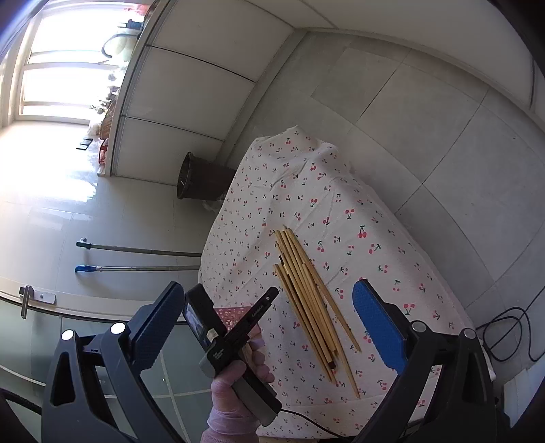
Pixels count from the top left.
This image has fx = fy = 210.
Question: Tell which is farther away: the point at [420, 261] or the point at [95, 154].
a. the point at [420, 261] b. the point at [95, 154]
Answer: b. the point at [95, 154]

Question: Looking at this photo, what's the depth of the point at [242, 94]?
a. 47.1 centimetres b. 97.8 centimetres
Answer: b. 97.8 centimetres

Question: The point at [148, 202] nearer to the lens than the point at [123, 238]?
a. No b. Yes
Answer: a. No

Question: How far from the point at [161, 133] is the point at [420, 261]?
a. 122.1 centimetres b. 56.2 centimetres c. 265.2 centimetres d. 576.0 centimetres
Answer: a. 122.1 centimetres

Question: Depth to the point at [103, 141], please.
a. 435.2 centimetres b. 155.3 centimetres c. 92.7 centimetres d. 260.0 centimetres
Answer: c. 92.7 centimetres

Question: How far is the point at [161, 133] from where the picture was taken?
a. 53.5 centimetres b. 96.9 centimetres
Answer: b. 96.9 centimetres

